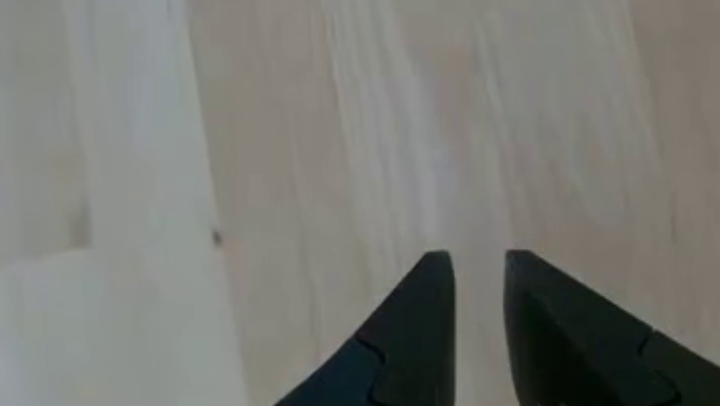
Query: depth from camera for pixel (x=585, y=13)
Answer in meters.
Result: 0.192m
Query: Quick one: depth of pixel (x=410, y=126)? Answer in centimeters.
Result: 20.5cm
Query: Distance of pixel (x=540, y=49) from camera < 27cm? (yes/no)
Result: Yes
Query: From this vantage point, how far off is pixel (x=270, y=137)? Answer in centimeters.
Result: 21.7cm
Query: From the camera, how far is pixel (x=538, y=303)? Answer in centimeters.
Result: 8.4cm
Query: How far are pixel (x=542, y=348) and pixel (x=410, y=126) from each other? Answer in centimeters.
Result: 12.9cm
